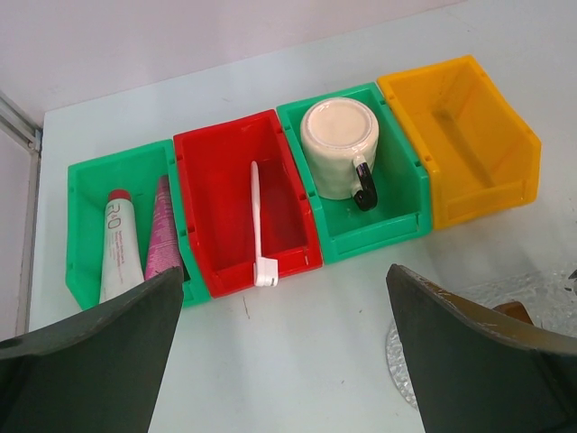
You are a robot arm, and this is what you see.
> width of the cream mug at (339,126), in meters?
0.08
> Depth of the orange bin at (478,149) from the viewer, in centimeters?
44
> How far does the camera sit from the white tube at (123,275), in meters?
0.37
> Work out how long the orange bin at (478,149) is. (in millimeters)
185
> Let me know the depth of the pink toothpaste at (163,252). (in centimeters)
38
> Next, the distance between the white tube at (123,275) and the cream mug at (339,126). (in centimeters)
28
